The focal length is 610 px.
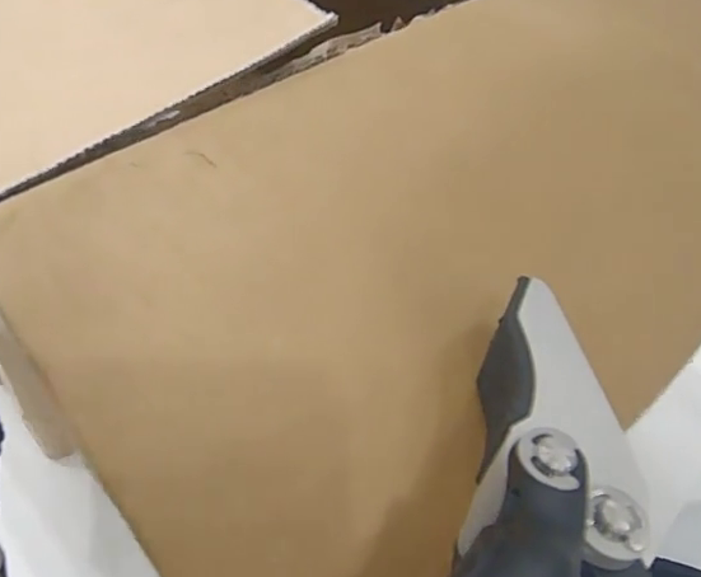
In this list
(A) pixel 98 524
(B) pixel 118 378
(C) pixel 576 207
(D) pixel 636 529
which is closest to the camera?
(D) pixel 636 529

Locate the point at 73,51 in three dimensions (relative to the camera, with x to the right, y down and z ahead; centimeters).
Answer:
(-7.7, -6.7, 15.5)

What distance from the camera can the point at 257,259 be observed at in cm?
13.9

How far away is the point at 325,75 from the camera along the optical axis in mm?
173

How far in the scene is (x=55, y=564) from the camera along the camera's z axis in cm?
22.7

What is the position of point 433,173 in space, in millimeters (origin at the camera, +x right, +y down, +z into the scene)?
(21, -30, 165)

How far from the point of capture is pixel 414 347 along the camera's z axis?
0.453 ft

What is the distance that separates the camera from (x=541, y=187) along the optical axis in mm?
178

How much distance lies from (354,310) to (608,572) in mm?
68

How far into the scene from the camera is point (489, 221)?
163 mm

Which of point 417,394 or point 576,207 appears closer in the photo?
point 417,394

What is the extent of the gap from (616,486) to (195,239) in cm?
9.3

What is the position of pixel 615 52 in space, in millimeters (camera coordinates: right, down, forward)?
(88, -80, 221)

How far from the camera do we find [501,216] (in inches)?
6.53

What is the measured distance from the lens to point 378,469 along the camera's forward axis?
0.126 meters

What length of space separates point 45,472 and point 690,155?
0.871 feet

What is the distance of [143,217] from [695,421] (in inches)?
12.30

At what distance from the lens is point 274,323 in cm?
13.3

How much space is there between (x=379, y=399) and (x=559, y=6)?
167 millimetres

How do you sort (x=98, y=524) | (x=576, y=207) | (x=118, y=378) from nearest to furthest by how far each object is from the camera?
(x=118, y=378), (x=576, y=207), (x=98, y=524)

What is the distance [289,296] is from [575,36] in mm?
150

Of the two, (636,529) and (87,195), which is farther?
(87,195)

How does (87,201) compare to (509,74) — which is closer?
(87,201)
